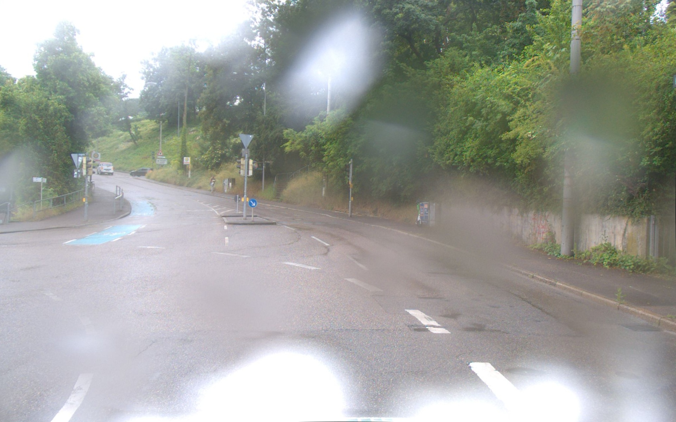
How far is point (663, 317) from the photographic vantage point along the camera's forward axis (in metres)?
7.92

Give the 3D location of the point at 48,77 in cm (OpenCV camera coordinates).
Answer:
(-1903, -797, 3663)

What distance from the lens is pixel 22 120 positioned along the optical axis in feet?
114

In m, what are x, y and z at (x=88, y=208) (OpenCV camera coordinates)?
(-16.04, 0.04, 35.74)

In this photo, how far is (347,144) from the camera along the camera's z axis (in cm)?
3908

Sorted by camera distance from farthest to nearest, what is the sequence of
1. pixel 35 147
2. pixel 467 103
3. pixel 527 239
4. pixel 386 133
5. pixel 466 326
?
pixel 35 147 > pixel 386 133 > pixel 467 103 > pixel 527 239 > pixel 466 326

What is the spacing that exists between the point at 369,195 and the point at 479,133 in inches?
664

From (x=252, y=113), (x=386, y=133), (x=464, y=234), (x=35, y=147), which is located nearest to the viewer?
(x=464, y=234)

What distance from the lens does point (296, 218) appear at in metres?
33.0

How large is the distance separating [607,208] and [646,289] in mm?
4326

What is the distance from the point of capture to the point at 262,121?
169 feet

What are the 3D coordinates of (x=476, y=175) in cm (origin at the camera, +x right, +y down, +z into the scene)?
(511, -117, 2179)

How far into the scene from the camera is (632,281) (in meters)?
10.9

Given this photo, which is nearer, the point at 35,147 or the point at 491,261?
the point at 491,261

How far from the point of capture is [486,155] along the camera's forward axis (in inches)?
808

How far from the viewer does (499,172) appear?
19.9 meters

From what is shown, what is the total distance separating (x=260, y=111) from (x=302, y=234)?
39514 millimetres

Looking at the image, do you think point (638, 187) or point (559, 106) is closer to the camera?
point (638, 187)

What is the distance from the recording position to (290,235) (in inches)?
867

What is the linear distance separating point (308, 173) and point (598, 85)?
38.5m

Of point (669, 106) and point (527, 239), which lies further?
point (527, 239)

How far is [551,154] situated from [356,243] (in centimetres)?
676

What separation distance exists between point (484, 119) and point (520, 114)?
3266mm
